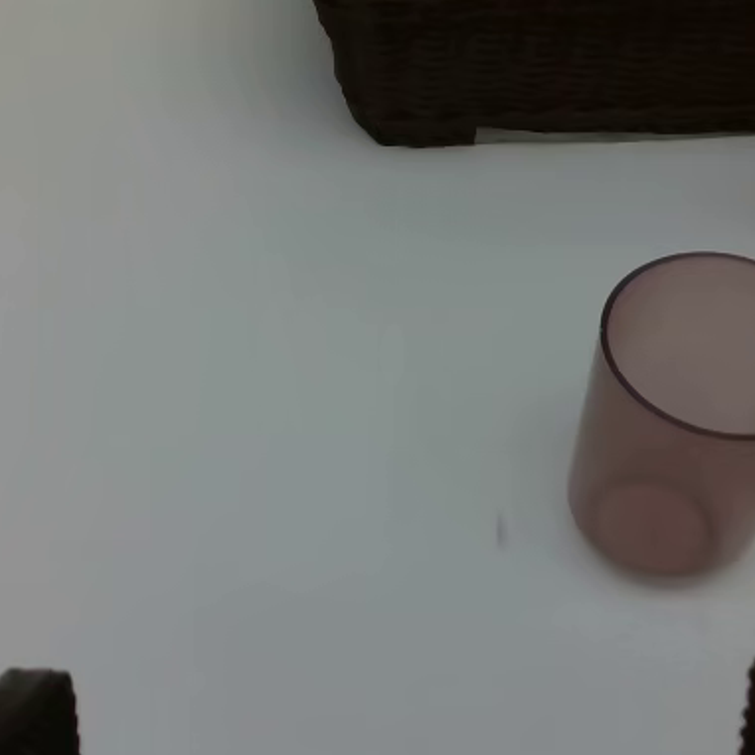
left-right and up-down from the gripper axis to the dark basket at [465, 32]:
right 0.03 m, then up 0.03 m
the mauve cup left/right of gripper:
right
